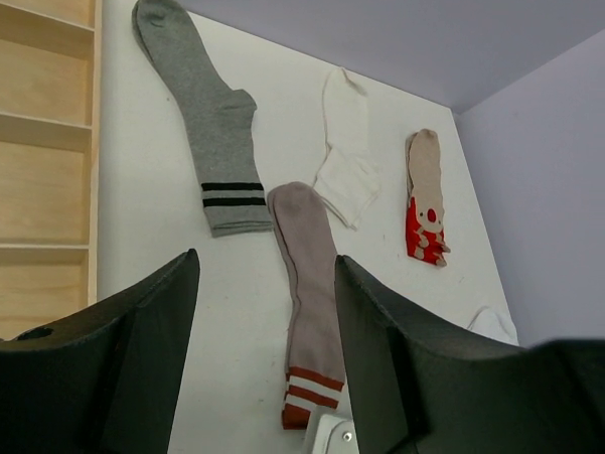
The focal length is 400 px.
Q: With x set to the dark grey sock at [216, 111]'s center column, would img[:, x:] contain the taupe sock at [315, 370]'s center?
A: yes
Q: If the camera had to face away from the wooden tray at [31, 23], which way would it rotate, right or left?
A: right
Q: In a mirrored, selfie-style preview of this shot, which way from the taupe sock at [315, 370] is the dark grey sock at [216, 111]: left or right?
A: right
